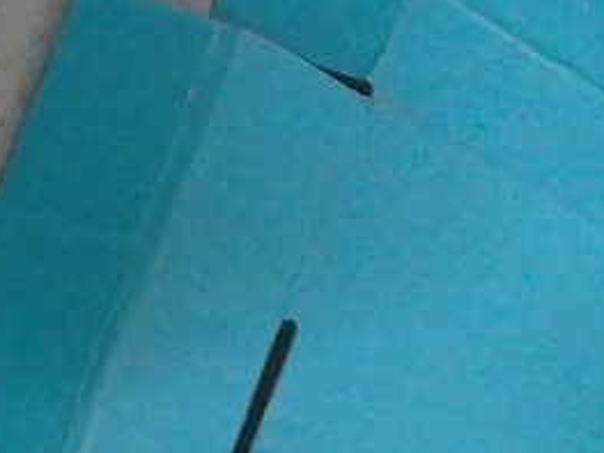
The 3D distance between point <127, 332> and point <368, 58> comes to 3 inches.
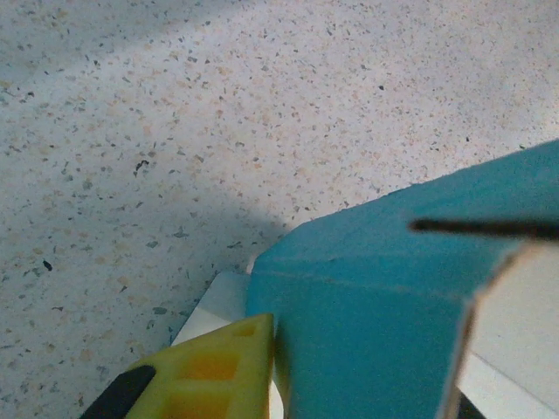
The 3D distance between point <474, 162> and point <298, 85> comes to 5 inches.
